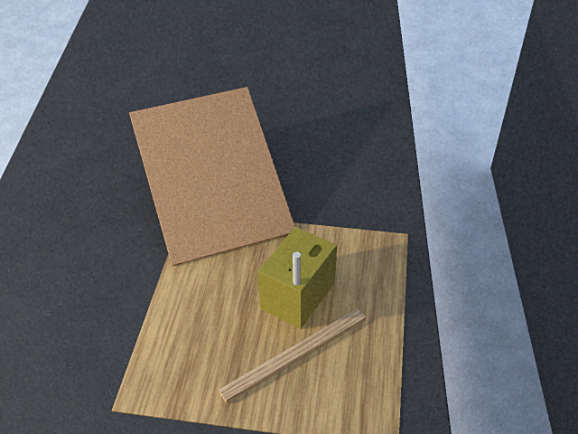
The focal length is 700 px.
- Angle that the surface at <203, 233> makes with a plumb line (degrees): 64°
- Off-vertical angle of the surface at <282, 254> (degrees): 90°
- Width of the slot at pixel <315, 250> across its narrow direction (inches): 0.4 inches
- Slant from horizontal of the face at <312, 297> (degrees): 90°
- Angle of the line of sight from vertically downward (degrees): 44°
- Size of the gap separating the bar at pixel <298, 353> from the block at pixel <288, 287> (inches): 0.7 inches
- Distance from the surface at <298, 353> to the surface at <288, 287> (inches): 3.0 inches
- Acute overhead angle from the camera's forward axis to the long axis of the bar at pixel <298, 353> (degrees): 57°
